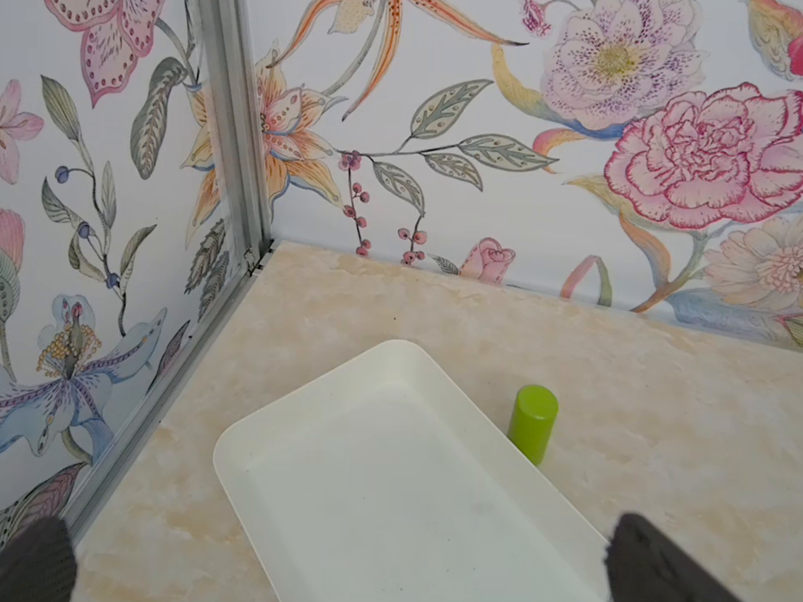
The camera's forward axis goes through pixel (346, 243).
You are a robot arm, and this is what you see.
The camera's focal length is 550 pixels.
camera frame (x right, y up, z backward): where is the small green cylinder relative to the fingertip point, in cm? (14.2, -6.3, -30.4)
